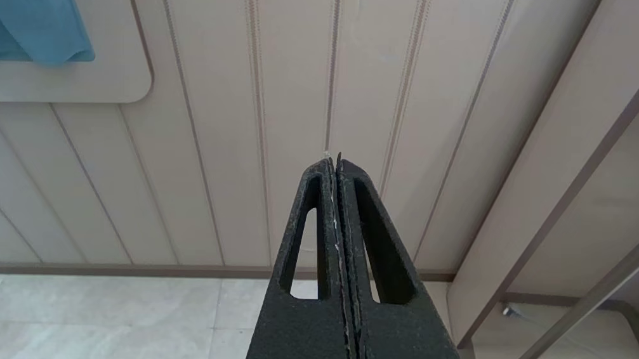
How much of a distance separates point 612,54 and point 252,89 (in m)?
0.468

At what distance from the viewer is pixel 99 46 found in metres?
0.554

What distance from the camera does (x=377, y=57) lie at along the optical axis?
23.76 inches

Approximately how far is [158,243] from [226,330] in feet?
0.807

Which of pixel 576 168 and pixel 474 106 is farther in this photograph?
pixel 474 106

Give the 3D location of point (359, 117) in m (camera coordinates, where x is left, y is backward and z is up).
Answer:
(-0.064, -0.679, 0.101)

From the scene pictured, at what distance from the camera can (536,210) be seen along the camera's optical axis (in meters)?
0.641

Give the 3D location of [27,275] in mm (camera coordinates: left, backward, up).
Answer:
(723, -963, -238)

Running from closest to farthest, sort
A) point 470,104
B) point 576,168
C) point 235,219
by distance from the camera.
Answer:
point 576,168
point 470,104
point 235,219

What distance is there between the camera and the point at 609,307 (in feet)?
3.253

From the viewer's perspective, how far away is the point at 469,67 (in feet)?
2.036

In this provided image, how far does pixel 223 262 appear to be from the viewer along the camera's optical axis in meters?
0.960

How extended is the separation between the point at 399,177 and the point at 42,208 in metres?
0.722

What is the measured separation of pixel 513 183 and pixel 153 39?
0.633m

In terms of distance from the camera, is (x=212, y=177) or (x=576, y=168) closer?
(x=576, y=168)

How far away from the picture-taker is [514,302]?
98.7cm

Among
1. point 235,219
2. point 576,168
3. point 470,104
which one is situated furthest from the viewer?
point 235,219

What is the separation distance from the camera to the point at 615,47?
0.497 metres

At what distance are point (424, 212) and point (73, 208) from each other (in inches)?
28.34

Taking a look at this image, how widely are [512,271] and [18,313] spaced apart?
106.0 centimetres

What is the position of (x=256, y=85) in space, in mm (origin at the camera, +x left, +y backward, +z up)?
(97, -629, 145)

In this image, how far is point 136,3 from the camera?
20.92 inches
